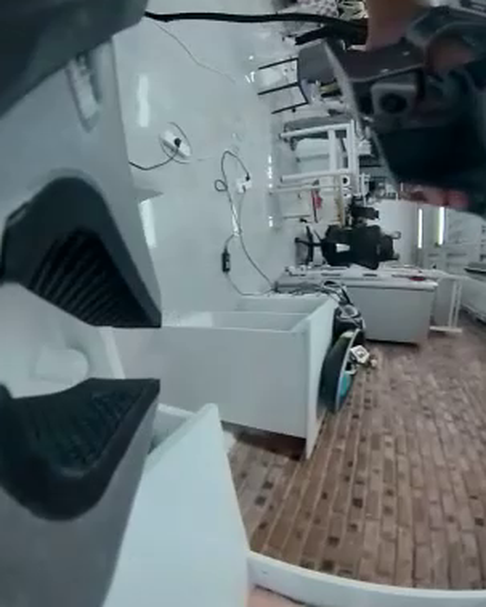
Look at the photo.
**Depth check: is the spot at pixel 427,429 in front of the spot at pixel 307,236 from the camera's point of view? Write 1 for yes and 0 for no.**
1

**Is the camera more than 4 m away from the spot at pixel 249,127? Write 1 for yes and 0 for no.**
0

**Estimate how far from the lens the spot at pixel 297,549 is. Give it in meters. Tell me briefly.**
Roughly 0.523 m.

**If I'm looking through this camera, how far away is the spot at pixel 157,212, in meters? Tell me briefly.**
About 1.099 m.

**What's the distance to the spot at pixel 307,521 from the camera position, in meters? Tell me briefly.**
It's about 0.625 m away.

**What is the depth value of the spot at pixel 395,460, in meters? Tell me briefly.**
The camera is 0.801 m from the spot at pixel 395,460.

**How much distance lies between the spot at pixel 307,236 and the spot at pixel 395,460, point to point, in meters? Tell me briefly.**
2.682 m or so.

